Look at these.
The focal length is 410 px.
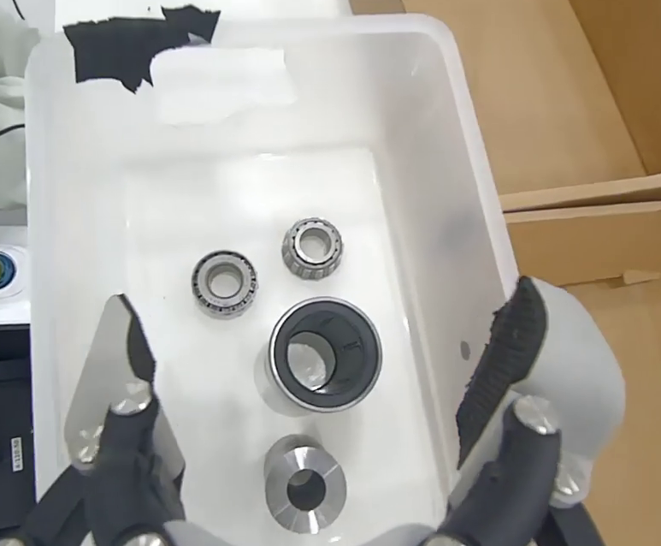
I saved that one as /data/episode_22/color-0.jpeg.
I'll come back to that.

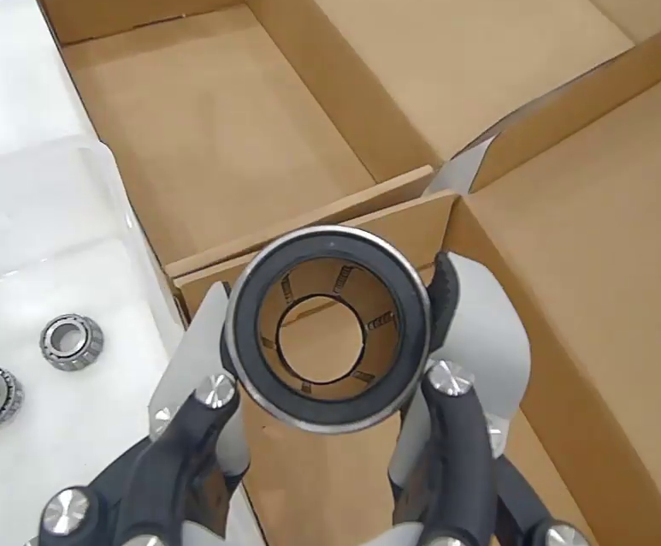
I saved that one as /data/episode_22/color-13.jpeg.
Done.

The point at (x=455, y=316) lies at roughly 9.4 cm from the camera.
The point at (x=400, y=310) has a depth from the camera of 9.9 cm.
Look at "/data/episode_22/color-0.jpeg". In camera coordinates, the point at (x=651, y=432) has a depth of 26.2 cm.
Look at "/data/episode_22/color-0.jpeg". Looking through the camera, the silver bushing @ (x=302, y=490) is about 18.0 cm away.
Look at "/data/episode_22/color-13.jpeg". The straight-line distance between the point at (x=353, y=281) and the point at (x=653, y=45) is 24.5 cm.
